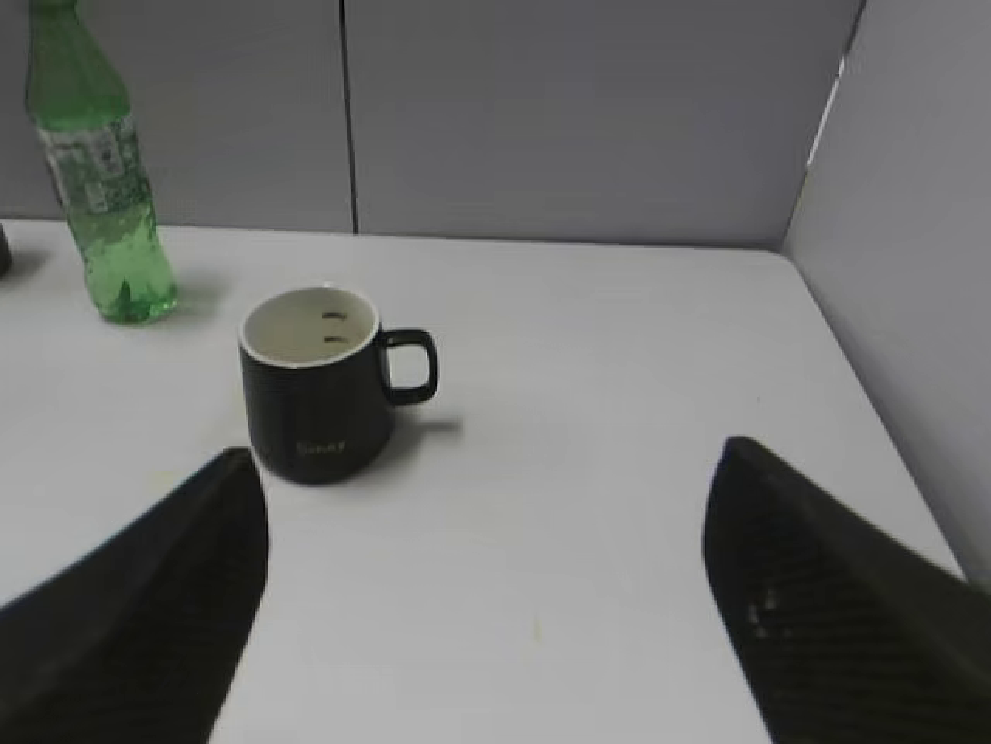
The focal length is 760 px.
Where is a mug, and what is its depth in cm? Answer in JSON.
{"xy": [321, 396], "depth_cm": 41.3}
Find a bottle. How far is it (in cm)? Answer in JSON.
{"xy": [78, 93], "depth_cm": 45.8}
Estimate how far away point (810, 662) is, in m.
0.090
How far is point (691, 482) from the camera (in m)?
0.473
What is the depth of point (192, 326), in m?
0.567
